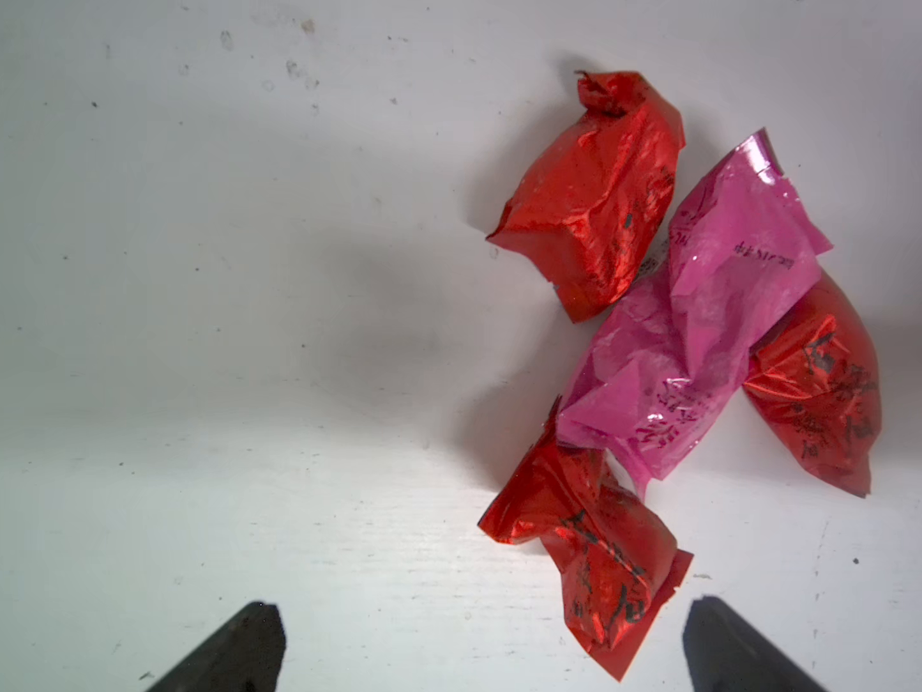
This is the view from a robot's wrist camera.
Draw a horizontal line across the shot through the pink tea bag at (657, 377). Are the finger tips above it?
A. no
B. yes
A
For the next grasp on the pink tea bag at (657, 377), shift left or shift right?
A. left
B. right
B
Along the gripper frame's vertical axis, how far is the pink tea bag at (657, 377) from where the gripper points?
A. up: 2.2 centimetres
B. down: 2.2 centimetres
A
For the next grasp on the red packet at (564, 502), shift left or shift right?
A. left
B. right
B
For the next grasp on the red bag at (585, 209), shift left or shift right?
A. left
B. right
B
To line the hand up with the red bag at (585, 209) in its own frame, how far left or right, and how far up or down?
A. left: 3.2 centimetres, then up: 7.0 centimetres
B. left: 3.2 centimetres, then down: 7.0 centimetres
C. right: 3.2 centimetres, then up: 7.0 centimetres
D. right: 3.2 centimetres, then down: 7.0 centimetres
C
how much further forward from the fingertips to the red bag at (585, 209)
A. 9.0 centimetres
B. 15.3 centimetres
A
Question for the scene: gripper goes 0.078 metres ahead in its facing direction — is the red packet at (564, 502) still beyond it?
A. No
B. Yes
A
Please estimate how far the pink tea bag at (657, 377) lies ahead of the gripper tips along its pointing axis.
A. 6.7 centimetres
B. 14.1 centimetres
A
